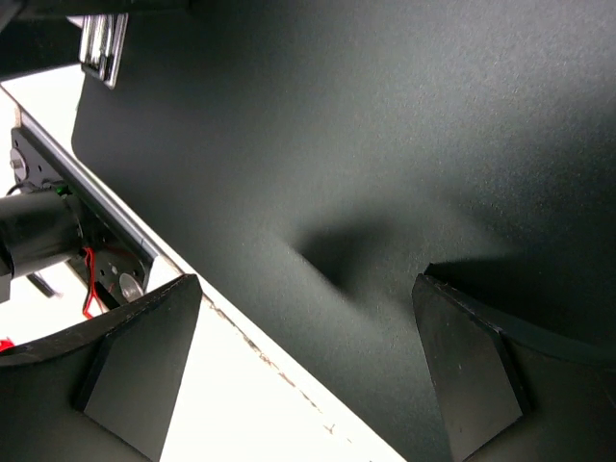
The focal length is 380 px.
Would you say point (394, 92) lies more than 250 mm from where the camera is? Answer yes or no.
no
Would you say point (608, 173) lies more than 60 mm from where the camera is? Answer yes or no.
yes
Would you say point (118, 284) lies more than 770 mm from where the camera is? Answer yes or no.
no
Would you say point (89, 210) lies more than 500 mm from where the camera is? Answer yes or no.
no
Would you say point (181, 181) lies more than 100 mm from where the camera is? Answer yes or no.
yes
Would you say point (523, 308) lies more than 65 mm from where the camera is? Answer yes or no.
yes
